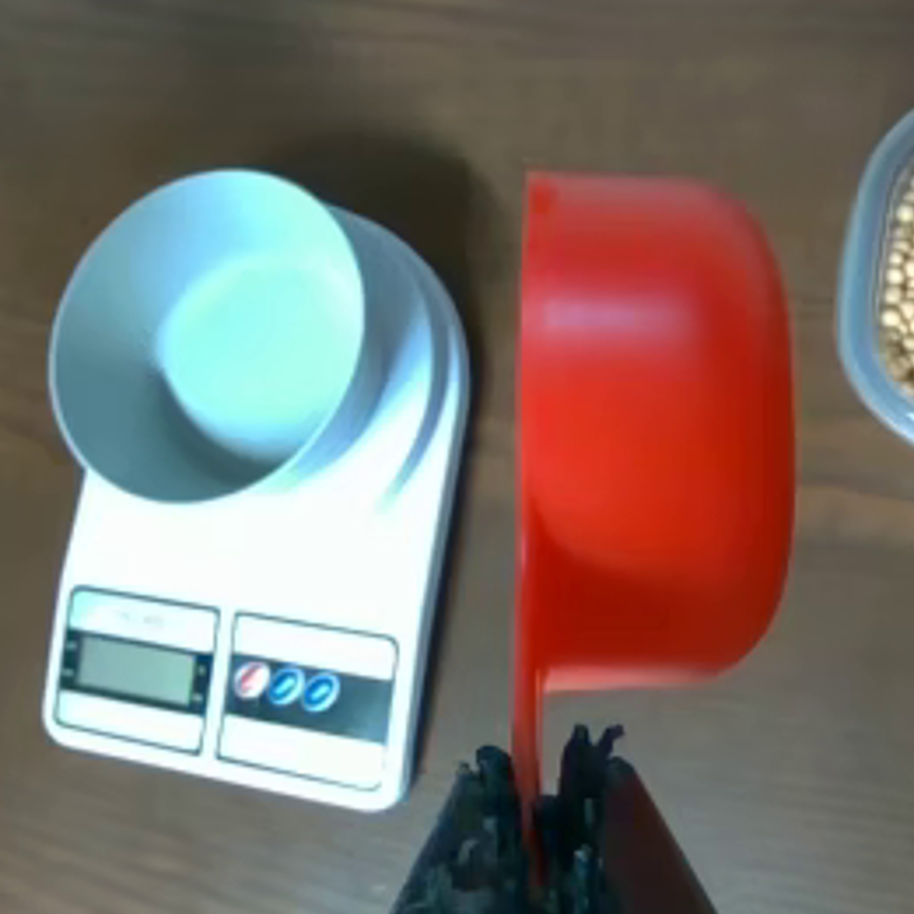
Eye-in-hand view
Can you estimate how wide the scale actually is? Answer in centimetres. Use a full sentence.
Side to side, the width of the scale is about 12.9 centimetres.

Give the true size of the scale along its longest axis. Answer in centimetres. Use a full sentence.
The true length of the scale, not its pixel size, is 21.7 centimetres.

Of the two, the scoop located at (649, 344) and the display, which one is farther back? Use a full sentence.
Of the scoop located at (649, 344) and the display, the one farther from the camera is the display.

The display located at (127, 667) is how far from the scale located at (246, 597)? Answer in centimetres. Use a full sentence.
A straight line from the scale located at (246, 597) to the display located at (127, 667) would be 5.8 centimetres long.

